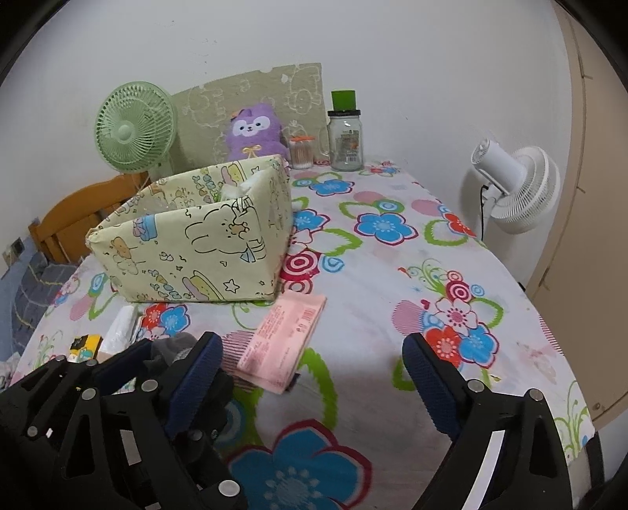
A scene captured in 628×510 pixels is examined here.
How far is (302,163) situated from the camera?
0.549 metres

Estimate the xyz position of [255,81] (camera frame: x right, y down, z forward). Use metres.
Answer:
(-0.145, -0.483, 0.471)

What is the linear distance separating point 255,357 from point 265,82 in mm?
632

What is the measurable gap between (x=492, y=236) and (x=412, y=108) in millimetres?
623

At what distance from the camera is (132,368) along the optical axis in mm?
98

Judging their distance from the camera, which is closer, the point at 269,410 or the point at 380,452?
the point at 380,452

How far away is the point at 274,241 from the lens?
20.7cm

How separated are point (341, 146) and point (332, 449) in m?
0.513

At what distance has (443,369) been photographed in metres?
0.077

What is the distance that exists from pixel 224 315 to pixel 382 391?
0.145 m

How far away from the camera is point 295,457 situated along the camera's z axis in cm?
10.8

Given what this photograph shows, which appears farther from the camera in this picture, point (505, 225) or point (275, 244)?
point (505, 225)

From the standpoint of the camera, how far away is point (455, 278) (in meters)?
0.208

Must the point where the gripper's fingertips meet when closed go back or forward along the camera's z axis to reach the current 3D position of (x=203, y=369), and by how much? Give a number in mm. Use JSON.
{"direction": "back", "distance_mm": 43}

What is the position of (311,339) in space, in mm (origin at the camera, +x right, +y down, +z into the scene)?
(-1, 53, 177)

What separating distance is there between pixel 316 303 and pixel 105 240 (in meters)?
0.206

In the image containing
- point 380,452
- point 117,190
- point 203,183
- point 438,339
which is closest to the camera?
point 380,452

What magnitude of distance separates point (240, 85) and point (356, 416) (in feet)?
2.289

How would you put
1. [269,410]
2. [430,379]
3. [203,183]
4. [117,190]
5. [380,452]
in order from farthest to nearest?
[117,190]
[203,183]
[269,410]
[380,452]
[430,379]

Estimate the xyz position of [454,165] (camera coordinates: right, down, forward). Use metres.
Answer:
(0.450, -0.327, 0.617)

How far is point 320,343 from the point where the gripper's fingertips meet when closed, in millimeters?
48

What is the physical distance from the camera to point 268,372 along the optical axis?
5.93 inches

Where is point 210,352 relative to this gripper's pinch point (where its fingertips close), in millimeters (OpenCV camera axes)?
(-46, 1, -32)

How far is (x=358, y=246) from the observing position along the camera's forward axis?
26.5cm

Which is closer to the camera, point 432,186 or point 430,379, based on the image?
point 430,379

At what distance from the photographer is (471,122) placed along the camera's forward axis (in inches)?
20.59

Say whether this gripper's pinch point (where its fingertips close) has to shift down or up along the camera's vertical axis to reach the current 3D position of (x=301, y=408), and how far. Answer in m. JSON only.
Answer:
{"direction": "down", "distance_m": 0.051}
